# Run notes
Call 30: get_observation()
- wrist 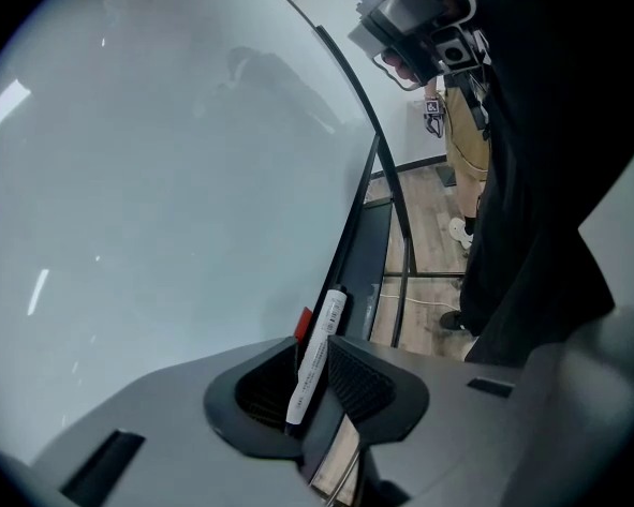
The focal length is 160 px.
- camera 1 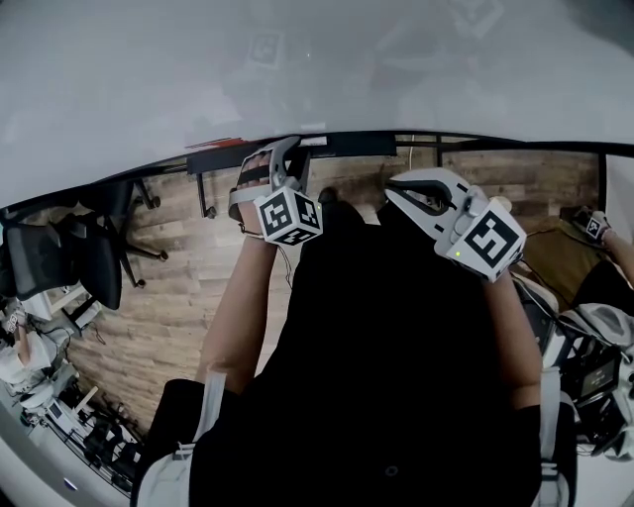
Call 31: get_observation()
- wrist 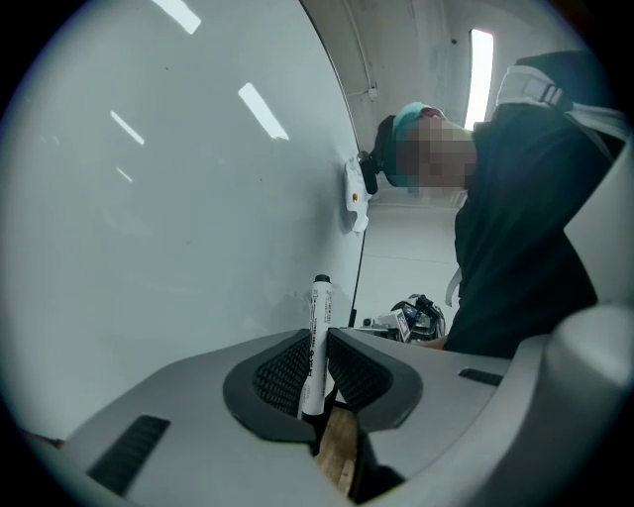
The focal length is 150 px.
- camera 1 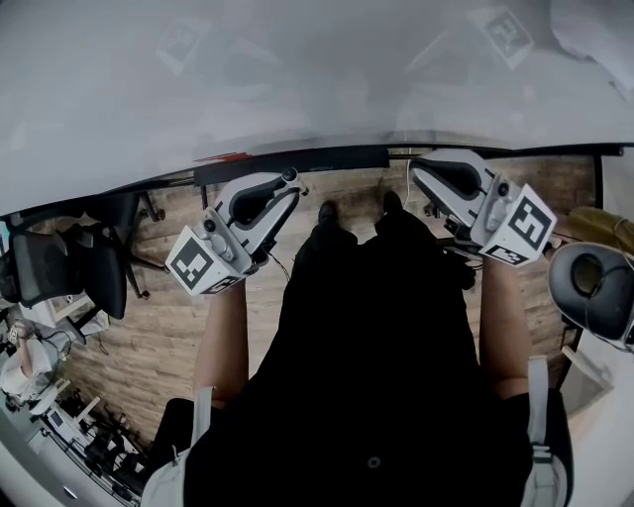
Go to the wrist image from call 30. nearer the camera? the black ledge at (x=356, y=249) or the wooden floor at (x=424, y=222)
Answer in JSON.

{"estimate": "black ledge"}

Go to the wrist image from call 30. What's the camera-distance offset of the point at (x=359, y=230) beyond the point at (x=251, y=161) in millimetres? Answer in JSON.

{"estimate_mm": 84}

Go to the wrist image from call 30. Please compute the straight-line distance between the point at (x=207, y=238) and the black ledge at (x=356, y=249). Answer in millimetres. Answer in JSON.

{"estimate_mm": 134}

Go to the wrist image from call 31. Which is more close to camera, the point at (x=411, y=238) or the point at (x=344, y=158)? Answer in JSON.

{"estimate": "point at (x=344, y=158)"}

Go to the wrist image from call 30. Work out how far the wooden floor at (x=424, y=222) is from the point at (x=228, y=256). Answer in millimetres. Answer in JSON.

{"estimate_mm": 1440}

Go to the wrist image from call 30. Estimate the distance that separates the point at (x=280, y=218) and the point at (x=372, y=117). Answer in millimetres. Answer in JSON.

{"estimate_mm": 453}

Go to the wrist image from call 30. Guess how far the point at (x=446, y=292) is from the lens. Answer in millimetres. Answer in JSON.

{"estimate_mm": 802}

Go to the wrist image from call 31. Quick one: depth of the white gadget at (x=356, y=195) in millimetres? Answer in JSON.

{"estimate_mm": 467}

